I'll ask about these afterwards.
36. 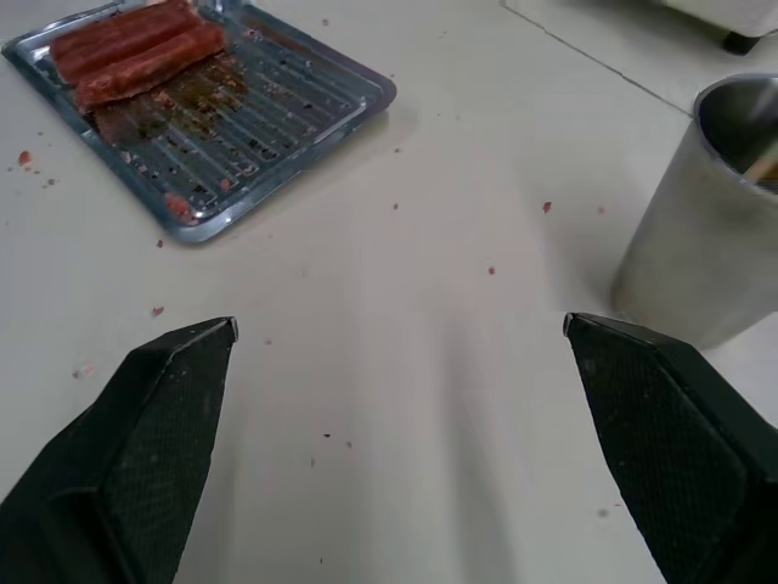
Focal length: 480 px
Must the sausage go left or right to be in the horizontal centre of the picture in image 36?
right
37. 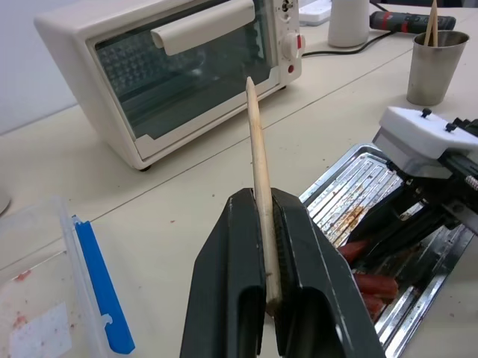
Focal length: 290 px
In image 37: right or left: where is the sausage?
right
